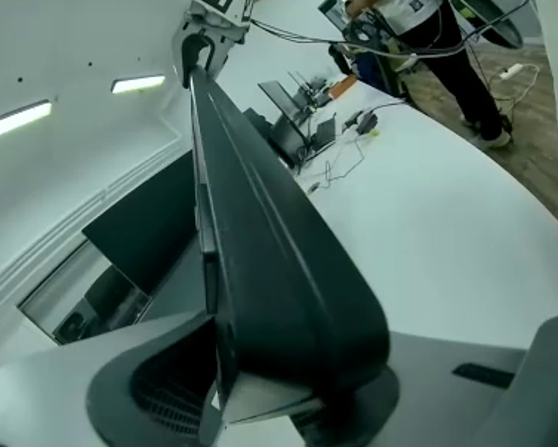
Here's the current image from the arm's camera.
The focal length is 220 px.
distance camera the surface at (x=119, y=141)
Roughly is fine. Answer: About 317 centimetres
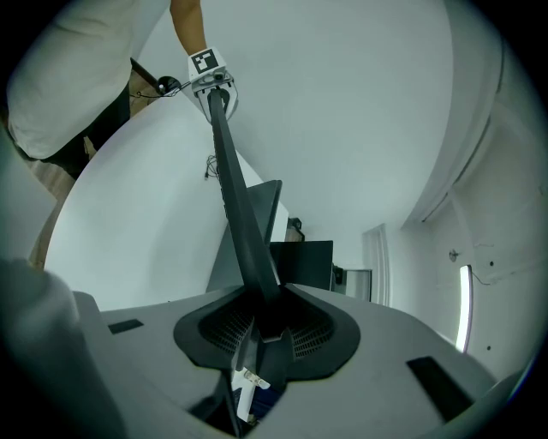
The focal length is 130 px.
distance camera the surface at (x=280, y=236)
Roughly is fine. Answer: About 108 centimetres
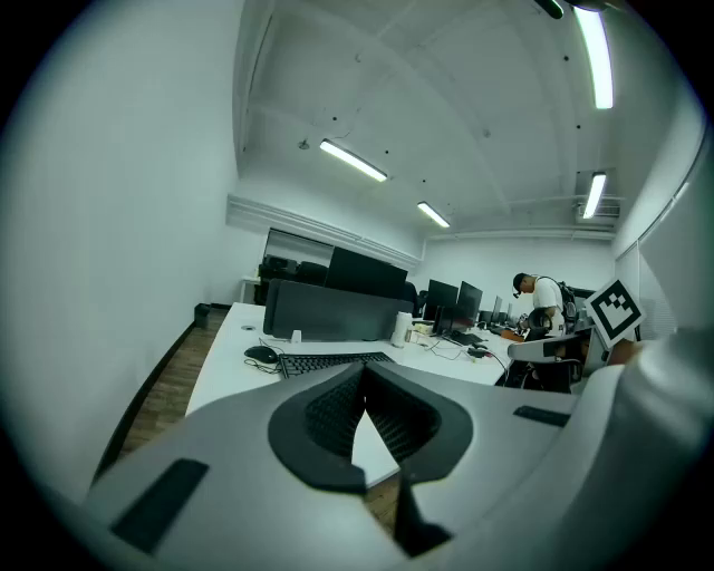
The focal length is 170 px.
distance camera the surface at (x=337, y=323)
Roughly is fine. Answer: About 79 centimetres
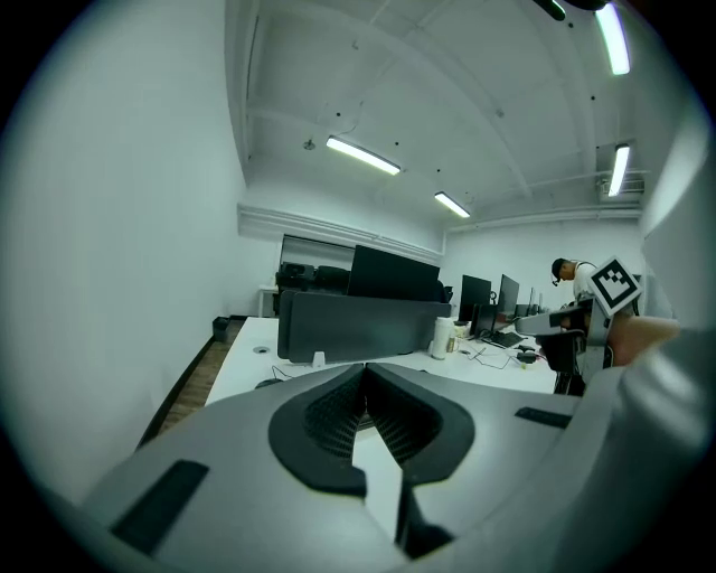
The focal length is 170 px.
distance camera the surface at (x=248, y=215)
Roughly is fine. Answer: About 275 centimetres
